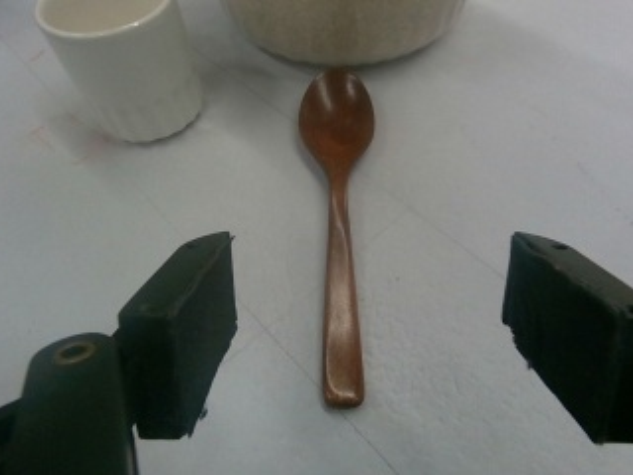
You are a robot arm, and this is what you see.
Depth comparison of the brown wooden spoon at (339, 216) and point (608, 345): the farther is the brown wooden spoon at (339, 216).
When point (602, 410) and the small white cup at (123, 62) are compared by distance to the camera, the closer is point (602, 410).
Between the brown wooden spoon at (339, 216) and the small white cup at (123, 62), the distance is 4.8 inches.
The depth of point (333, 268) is 7.5 inches.
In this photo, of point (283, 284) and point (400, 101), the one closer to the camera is point (283, 284).
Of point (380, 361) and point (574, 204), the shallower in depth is point (380, 361).
